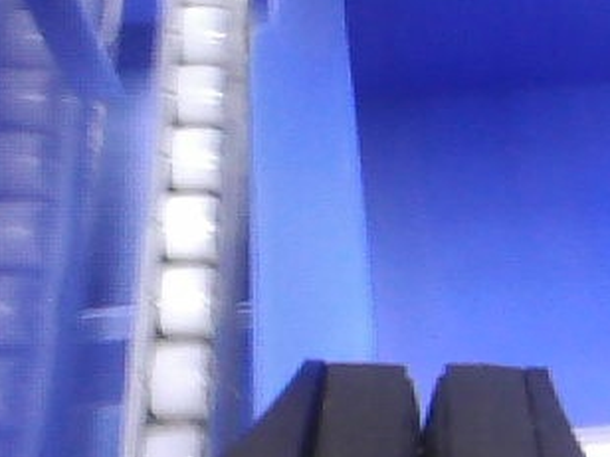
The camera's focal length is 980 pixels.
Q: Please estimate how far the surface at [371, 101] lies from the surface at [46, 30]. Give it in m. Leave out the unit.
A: 0.153
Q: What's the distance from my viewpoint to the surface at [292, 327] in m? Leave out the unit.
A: 0.184
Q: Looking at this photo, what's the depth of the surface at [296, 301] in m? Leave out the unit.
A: 0.187
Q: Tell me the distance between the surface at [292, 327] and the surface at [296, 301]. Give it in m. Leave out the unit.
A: 0.006
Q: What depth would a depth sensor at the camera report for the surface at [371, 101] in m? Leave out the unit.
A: 0.429
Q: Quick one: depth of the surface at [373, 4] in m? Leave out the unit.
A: 0.378
